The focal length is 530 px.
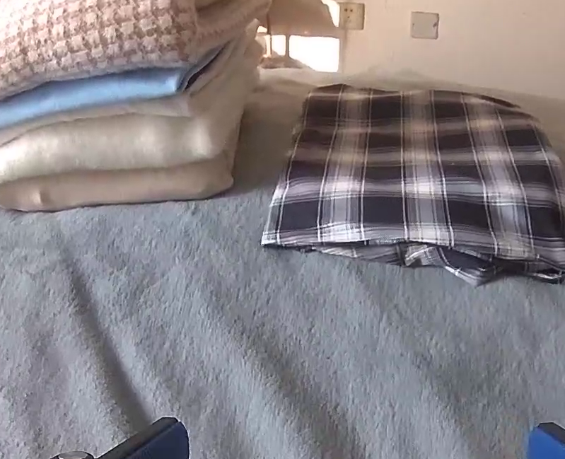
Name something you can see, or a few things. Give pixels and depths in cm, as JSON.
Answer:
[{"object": "folded plaid shirt", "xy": [422, 183], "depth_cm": 41.4}]

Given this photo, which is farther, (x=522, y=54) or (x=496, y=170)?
(x=522, y=54)

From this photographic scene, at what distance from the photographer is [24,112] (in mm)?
384

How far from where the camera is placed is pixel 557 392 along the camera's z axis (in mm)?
285

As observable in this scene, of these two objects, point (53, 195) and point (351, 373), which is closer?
point (351, 373)

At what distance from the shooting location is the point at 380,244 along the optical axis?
384 millimetres

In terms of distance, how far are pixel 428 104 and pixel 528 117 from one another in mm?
103

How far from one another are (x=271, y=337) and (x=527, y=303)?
17.9 cm

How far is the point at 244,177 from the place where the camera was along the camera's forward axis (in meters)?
0.487

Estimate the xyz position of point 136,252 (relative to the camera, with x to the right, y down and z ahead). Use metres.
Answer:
(-0.116, 0.015, 0.408)

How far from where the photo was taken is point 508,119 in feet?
1.574

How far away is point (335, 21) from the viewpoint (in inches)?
59.84

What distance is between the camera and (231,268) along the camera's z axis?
387 millimetres

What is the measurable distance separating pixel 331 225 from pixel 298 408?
0.146 m

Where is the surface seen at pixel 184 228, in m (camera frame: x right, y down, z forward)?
(-0.080, -0.002, 0.427)

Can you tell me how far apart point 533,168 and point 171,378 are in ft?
1.097

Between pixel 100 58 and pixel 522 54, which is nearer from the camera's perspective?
pixel 100 58

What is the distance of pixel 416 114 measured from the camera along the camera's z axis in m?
0.511
